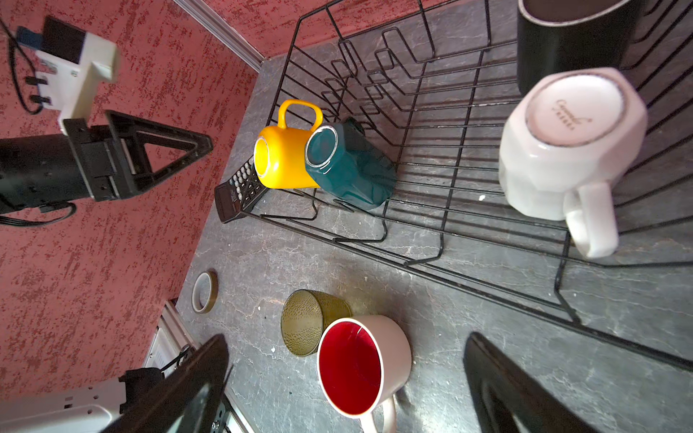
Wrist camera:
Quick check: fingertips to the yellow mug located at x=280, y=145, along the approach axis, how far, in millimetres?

256 mm.

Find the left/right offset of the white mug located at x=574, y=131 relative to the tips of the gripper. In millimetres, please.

Right 143 mm.

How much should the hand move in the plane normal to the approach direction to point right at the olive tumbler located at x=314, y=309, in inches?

Left 1.3 in, then down 5.8 in.

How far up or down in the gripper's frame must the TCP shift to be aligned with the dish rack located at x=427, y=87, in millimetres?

Up 77 mm.

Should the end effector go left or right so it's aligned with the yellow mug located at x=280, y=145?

Left.

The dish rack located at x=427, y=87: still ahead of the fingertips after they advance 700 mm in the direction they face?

No.

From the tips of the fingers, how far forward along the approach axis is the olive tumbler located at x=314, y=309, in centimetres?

15.4 cm.

